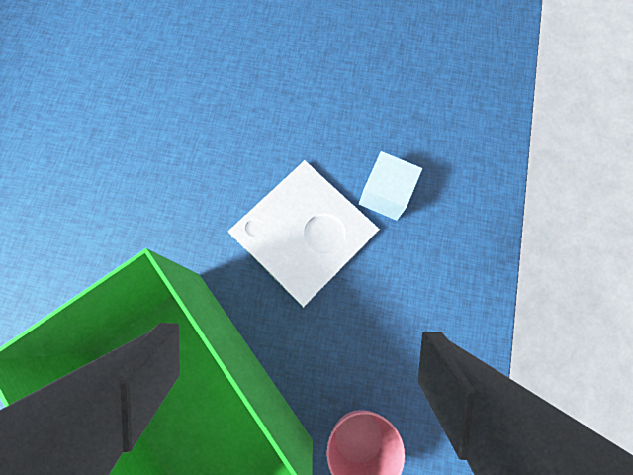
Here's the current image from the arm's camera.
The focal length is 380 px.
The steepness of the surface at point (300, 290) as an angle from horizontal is 0 deg.
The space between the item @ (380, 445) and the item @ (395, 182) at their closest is 14.7 centimeters.
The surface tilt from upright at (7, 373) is 0 deg.
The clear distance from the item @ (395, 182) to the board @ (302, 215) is 0.7 centimeters.
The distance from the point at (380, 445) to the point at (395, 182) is 19.6 centimeters.
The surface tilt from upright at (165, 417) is 90 deg.
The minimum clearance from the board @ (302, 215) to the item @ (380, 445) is 8.2 centimeters.
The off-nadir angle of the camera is 14 deg.
